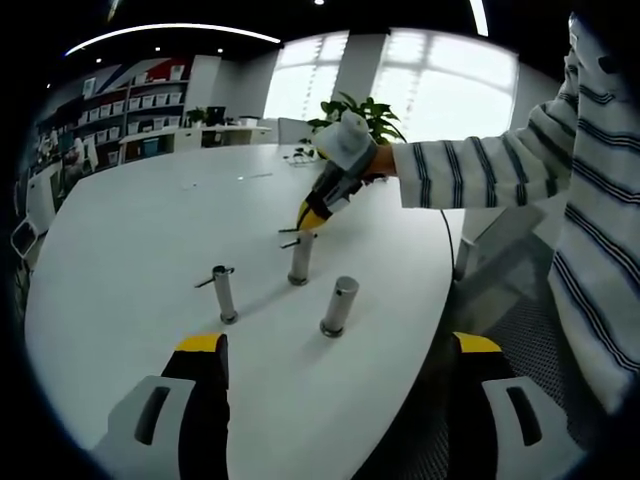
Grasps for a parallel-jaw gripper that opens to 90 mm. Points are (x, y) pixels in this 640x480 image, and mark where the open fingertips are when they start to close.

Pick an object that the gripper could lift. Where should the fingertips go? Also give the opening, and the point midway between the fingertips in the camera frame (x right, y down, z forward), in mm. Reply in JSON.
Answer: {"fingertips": [[192, 301], [246, 289]], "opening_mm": 54, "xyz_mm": [-104, 46, 167]}

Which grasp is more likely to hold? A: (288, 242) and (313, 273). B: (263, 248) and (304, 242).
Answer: A

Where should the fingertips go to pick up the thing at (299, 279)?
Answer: [[288, 250], [311, 265]]

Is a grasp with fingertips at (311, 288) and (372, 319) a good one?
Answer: Yes

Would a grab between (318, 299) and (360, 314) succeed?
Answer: Yes

